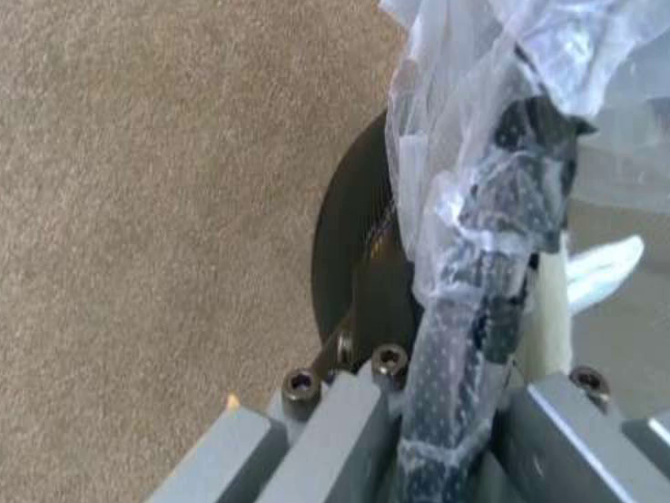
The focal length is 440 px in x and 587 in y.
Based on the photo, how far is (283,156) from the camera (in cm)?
41.6

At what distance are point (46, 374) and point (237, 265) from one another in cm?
16.0

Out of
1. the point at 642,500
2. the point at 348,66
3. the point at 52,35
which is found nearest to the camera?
the point at 642,500

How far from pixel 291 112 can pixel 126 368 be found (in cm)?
21.9

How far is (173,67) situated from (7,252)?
16.6 cm

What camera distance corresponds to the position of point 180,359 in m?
0.393

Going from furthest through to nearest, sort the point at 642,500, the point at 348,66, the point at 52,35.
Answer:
the point at 348,66
the point at 52,35
the point at 642,500

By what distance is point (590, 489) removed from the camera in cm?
7.1

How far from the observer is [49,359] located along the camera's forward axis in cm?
36.8

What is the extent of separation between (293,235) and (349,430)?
341mm

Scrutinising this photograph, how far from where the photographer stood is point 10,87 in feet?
1.166

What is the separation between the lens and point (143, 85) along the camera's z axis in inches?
14.89

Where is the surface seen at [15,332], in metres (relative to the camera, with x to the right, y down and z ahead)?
(-0.246, 0.047, 0.362)

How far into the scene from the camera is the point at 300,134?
0.420 metres

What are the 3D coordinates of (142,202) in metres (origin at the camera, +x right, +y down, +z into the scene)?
(-0.159, -0.031, 0.381)

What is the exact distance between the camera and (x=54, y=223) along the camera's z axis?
366 millimetres

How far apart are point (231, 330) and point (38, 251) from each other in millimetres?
155

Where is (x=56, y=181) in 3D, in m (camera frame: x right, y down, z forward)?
(-0.217, -0.041, 0.365)

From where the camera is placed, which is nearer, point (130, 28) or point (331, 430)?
point (331, 430)

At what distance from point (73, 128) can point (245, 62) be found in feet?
0.467

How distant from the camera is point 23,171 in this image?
0.359m

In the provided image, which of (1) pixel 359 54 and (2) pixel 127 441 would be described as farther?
(1) pixel 359 54
